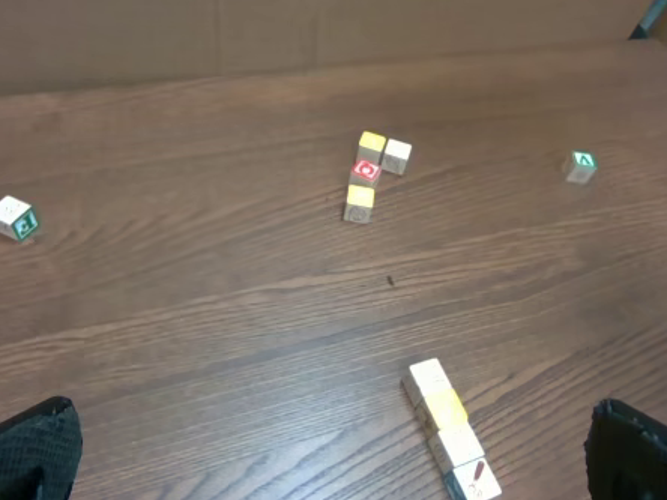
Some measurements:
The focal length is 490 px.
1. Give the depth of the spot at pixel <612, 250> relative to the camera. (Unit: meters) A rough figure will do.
0.61 meters
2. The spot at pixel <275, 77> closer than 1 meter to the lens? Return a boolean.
True
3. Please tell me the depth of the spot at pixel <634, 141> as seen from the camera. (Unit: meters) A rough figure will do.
0.76 meters
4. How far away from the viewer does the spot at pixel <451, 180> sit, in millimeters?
643 millimeters
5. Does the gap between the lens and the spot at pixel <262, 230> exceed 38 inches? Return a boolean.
False
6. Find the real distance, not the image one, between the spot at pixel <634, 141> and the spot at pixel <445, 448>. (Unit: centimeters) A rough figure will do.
61 centimeters
